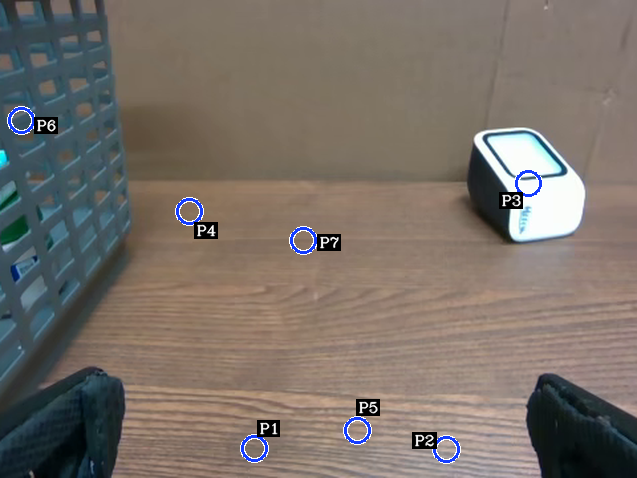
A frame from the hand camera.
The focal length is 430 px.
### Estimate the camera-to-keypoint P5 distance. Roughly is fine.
~11 in

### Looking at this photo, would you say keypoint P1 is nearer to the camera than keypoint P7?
yep

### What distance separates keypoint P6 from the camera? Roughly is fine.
~10 in

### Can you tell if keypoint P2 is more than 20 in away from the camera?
nope

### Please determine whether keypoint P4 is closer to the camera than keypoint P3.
nope

